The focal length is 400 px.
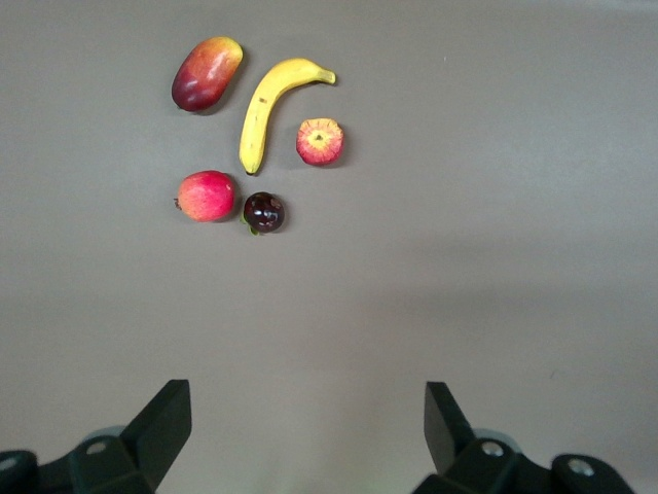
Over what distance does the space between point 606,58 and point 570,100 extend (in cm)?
7.6

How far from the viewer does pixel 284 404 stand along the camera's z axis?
0.67 m

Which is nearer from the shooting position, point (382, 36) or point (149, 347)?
point (382, 36)

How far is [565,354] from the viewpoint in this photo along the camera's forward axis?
64.5 centimetres

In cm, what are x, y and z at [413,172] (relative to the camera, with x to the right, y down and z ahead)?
(12.5, -12.1, 61.1)

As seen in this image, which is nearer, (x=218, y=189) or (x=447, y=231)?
(x=218, y=189)

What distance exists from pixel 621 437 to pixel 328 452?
493 mm

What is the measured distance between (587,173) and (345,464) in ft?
2.02

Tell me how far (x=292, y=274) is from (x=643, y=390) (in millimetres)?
606

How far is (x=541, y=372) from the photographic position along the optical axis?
2.133ft

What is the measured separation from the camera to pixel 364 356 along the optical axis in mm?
654

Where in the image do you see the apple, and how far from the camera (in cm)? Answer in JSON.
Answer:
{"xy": [320, 140], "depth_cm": 54.7}

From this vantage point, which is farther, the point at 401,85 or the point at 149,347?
the point at 149,347

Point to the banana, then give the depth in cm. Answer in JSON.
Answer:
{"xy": [268, 108], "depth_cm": 57.2}

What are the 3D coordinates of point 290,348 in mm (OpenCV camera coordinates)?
(-69, 160, 656)

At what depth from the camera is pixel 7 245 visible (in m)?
0.64

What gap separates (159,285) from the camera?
0.65 m

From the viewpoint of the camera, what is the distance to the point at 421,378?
2.157 ft

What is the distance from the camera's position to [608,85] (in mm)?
586
